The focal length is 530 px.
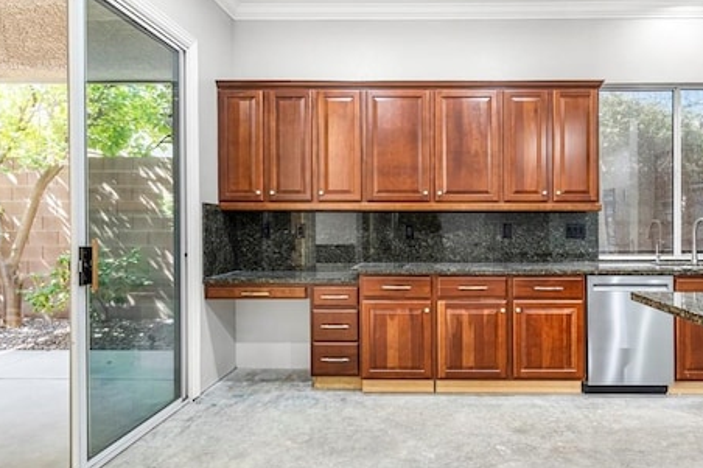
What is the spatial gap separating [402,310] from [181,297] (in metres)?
1.50

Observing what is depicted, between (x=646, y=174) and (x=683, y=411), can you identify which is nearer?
(x=683, y=411)

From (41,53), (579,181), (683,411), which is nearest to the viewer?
(41,53)

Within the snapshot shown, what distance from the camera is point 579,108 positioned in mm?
3806

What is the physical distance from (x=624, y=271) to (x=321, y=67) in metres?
2.81

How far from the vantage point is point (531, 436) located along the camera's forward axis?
9.54 feet

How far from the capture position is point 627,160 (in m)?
4.15

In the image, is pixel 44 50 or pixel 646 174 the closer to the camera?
pixel 44 50

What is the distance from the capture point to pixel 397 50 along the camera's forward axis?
431 centimetres

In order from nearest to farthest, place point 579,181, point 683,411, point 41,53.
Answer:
point 41,53
point 683,411
point 579,181

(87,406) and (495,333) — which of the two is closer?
(87,406)

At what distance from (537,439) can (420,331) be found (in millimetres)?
1110

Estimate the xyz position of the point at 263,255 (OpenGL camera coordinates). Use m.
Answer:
(-0.71, -0.18, -4.45)

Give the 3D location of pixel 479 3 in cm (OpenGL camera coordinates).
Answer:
(102, 181, -412)

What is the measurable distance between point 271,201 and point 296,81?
0.92 metres

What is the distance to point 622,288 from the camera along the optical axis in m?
3.51

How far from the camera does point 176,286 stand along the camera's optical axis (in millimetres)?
3599

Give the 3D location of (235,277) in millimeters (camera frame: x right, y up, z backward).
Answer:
(-832, -321, -3949)

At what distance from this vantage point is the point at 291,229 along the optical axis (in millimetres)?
4411

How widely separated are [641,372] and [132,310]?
3316 millimetres

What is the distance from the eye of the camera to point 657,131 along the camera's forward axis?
4.13m

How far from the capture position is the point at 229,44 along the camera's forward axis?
14.5 feet

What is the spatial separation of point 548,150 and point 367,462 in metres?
2.54
